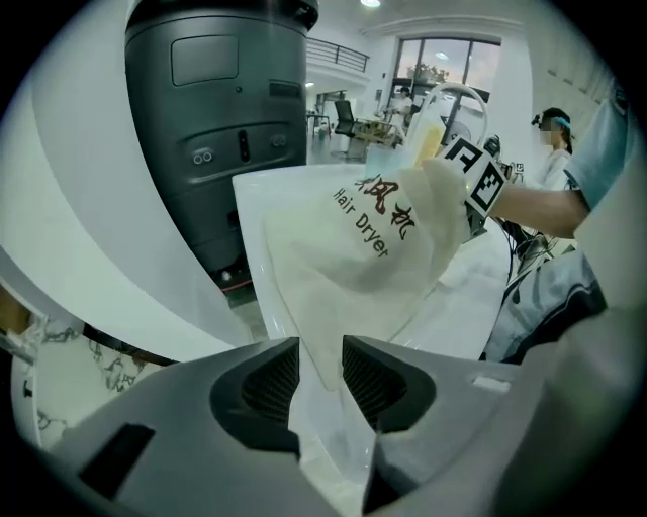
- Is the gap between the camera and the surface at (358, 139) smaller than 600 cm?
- Yes.
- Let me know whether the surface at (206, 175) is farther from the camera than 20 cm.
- Yes.
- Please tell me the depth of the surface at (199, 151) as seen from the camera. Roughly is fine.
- 27 cm.
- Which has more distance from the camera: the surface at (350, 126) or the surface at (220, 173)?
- The surface at (350, 126).
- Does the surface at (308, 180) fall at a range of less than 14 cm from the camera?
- No.
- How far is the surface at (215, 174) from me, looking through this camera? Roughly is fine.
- 34 cm.
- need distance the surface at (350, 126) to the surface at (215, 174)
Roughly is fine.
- 261 cm.
